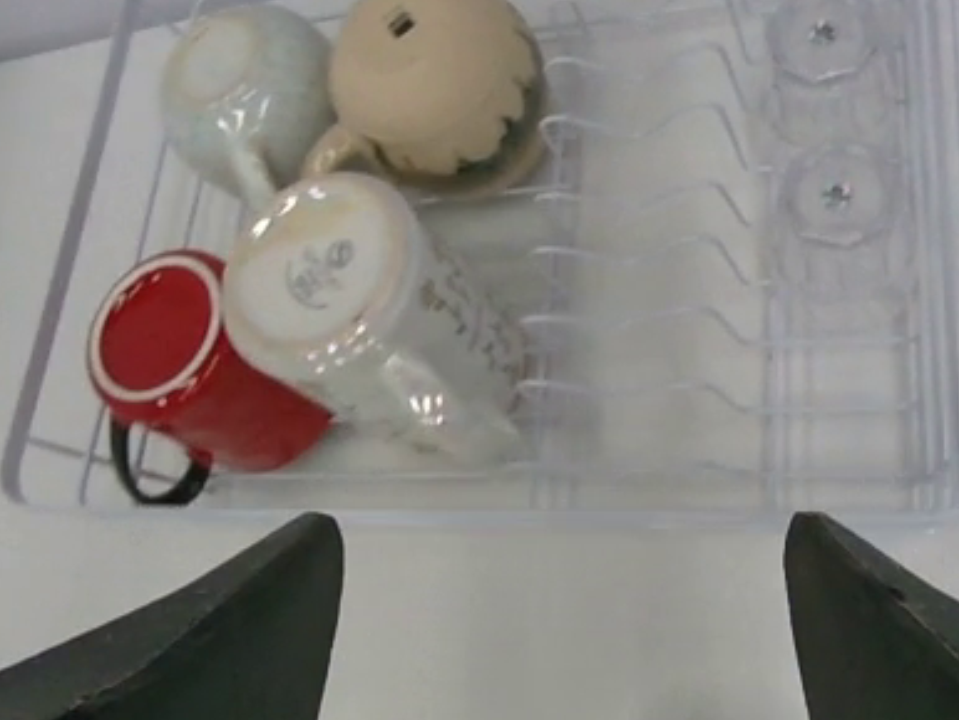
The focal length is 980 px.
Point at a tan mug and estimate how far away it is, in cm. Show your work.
Position in the image: (440, 90)
Opposite edges: (331, 67), (546, 95)
Apparent size = sqrt((546 - 331)**2 + (95 - 67)**2) = 217 px
Actual size ~ 10.0 cm
Depth = focal length * actual size / apparent size = 980 * 10.0 / 217 = 45.2 cm
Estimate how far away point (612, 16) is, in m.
0.55
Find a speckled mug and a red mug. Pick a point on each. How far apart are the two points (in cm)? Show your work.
Speckled mug: pixel (247, 103), depth ~ 46.1 cm
Red mug: pixel (170, 376), depth ~ 41.7 cm
Gap across the image ~ 13.2 cm
Depth gap = 46.1 - 41.7 = 4.4 cm
Distance = sqrt(gap across the image**2 + depth gap**2) = sqrt(13.2**2 + 4.4**2) = 13.9 cm
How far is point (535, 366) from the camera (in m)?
0.49
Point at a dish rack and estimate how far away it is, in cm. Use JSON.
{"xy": [694, 391], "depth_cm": 46.1}
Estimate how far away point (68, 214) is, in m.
0.61
